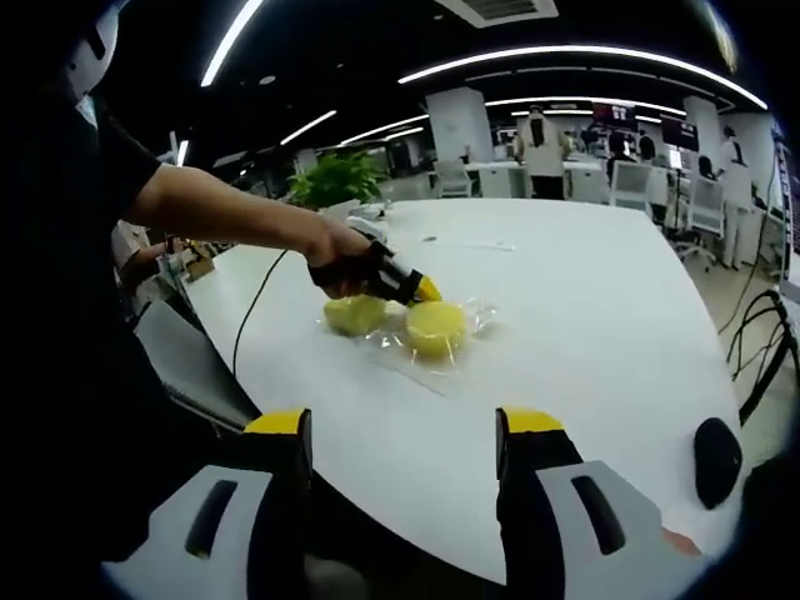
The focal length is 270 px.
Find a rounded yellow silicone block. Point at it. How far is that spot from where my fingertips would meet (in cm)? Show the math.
Where the fingertips would meet: pixel (424, 404), depth ~ 12.8 cm
Rounded yellow silicone block: pixel (434, 324), depth ~ 32.9 cm
Ahead = object depth - fingertip depth = 32.9 - 12.8 = 20.1 cm
Right of the fingertips ~ 2.9 cm
Down from the fingertips ~ -2.1 cm
Total distance = sqrt(ahead**2 + right**2 + down**2) = sqrt(20.1**2 + 2.9**2 + (-2.1)**2) = 20.4 cm
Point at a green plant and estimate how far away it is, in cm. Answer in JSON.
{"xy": [343, 178], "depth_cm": 89.2}
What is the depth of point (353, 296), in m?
0.39
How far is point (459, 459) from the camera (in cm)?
20.2
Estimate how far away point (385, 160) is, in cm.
513.4
